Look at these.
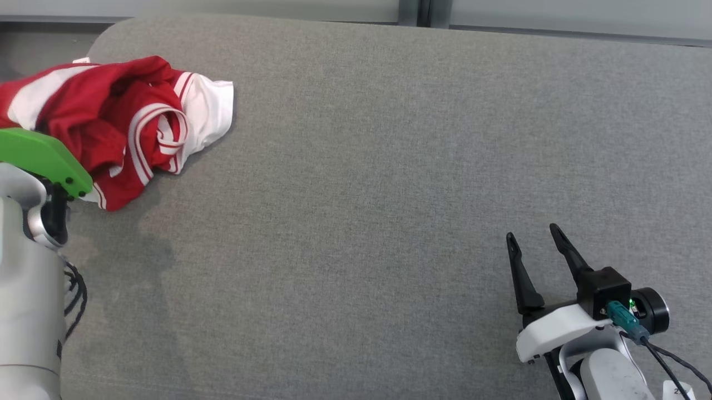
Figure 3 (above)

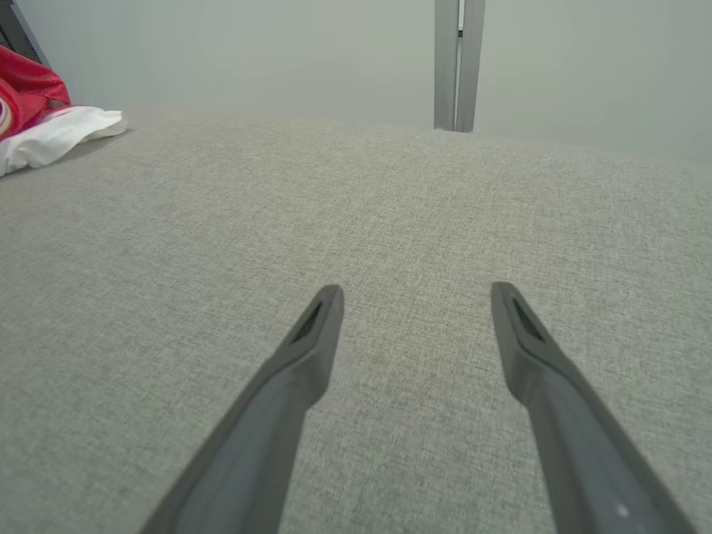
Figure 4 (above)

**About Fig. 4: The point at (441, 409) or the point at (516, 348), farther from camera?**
the point at (441, 409)

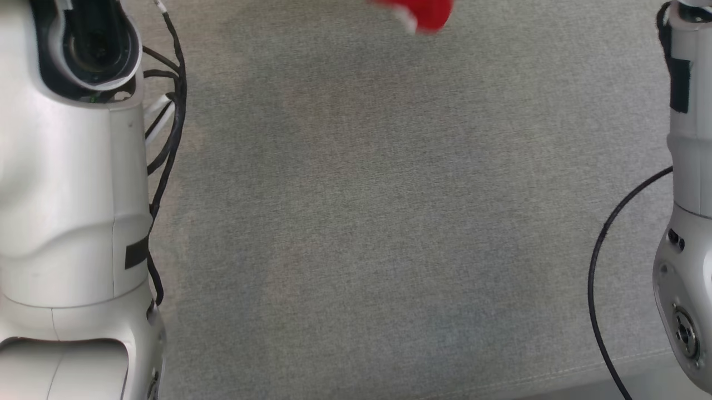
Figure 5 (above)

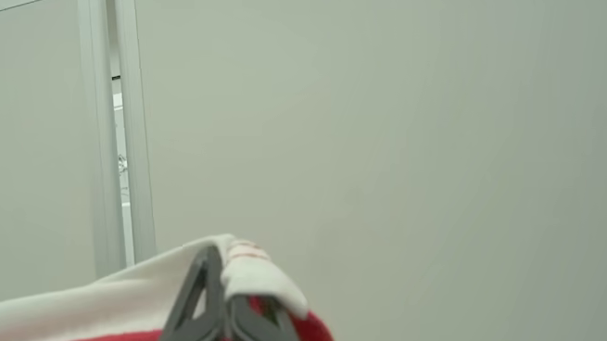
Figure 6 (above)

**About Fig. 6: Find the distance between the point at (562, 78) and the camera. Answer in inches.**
roughly 23.2 inches

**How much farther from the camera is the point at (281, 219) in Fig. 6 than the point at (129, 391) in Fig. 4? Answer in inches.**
15.4 inches

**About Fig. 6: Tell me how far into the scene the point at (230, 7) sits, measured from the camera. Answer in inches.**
roughly 24.7 inches

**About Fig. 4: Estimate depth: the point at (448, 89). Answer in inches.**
roughly 24.2 inches

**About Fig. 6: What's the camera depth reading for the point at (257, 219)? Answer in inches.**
roughly 21.8 inches

